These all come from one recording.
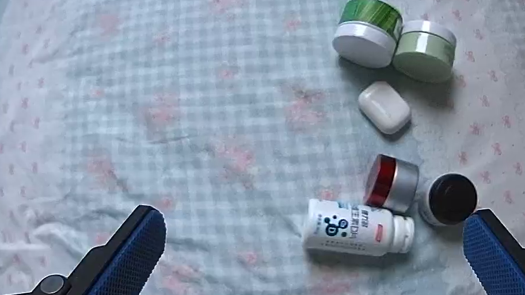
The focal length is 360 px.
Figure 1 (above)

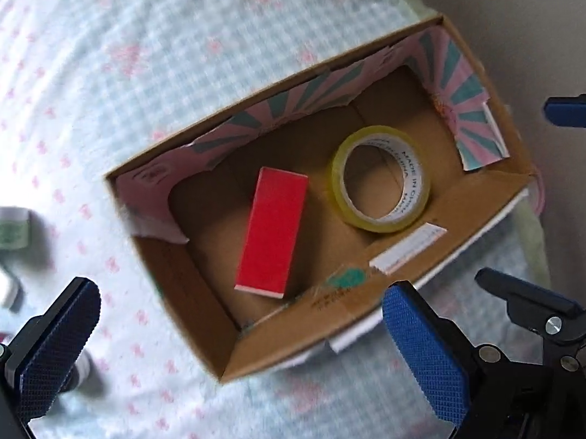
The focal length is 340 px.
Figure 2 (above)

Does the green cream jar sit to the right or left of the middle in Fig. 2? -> left
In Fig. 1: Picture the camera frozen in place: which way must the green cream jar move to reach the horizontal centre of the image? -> left
